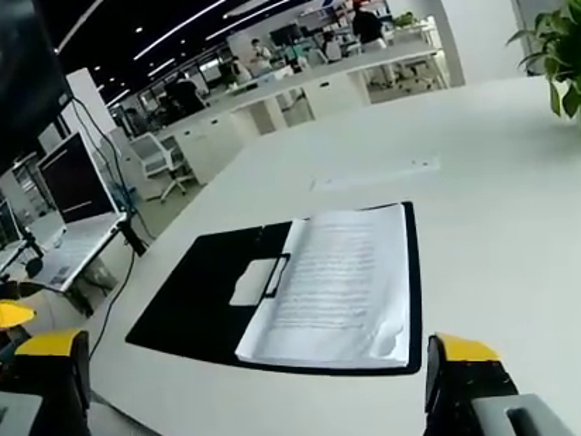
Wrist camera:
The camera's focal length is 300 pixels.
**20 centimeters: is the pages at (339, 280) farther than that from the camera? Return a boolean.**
True

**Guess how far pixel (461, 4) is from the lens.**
179.3 centimeters

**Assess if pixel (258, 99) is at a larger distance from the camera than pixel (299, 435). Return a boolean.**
True

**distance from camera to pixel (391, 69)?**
400.0 centimeters

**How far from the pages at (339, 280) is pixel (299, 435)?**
21.9 centimeters

